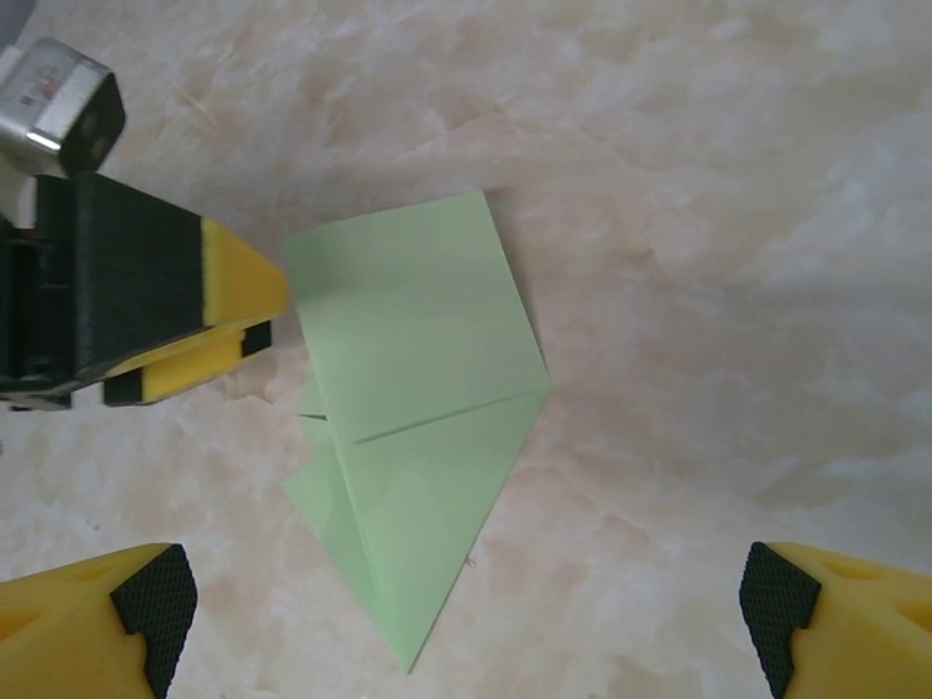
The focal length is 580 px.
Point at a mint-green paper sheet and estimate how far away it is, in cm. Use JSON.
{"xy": [428, 385], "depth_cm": 24.9}
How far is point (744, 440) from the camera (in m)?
0.216
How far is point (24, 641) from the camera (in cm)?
6.3
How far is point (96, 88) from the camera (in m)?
0.209
